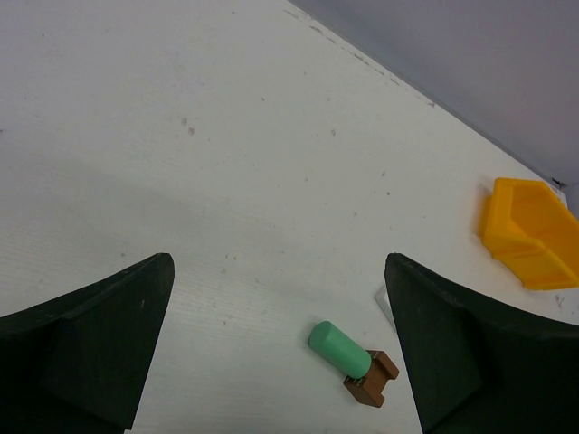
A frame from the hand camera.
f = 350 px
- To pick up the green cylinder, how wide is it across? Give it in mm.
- Somewhere near 29 mm.
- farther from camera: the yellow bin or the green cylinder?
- The yellow bin is deeper.
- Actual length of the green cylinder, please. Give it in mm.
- I'd put the green cylinder at 66 mm.
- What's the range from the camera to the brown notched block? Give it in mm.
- Approximately 331 mm.
